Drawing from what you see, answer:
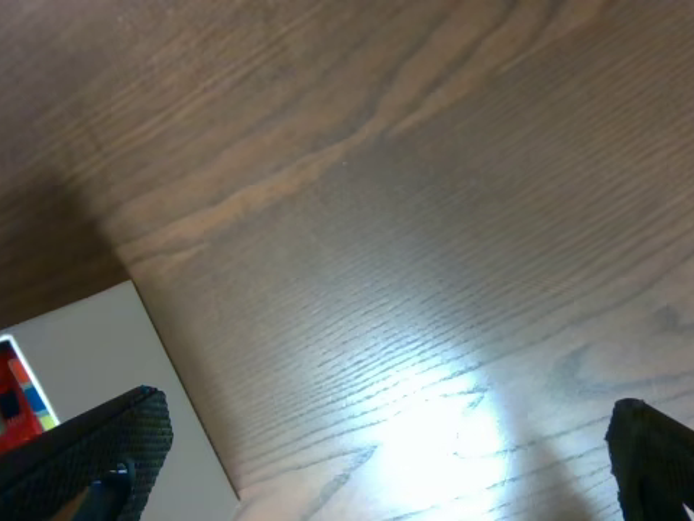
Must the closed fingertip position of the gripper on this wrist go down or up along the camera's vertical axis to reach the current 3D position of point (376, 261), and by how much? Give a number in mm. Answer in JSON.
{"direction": "up", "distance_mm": 34}

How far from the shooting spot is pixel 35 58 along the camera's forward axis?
314mm

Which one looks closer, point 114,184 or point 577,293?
point 577,293

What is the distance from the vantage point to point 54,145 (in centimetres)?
32.5

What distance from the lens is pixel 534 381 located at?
30.8 centimetres

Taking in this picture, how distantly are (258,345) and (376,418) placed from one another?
98 mm

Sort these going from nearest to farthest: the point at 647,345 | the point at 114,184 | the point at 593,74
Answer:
the point at 593,74, the point at 647,345, the point at 114,184

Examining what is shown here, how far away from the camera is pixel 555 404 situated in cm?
30.9

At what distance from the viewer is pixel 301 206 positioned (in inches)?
12.09

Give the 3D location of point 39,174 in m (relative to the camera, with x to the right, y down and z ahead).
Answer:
(-0.206, -0.058, 0.331)

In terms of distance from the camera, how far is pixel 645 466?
0.255 ft

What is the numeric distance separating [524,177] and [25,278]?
349 mm

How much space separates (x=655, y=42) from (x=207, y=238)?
0.300 metres

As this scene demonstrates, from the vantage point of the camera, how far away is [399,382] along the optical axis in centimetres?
32.2

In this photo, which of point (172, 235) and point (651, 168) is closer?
point (651, 168)

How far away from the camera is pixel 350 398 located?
0.331 m

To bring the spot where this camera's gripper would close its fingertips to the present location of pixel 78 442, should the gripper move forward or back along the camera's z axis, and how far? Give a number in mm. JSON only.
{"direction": "back", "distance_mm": 17}

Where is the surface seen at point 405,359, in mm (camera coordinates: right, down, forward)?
(40, 67, 318)

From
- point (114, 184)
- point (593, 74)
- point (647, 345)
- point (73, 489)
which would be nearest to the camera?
point (73, 489)

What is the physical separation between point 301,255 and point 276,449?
0.147 meters

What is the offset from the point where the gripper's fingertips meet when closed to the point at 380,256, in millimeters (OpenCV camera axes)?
(15, -37, 212)

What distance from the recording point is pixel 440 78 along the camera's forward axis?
0.910 ft

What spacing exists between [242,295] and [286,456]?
4.90 inches

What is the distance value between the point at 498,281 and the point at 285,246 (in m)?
0.141

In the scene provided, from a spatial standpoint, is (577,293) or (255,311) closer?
(577,293)

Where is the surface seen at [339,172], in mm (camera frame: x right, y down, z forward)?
(-4, -55, 299)

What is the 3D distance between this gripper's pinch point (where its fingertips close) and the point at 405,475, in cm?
27.3
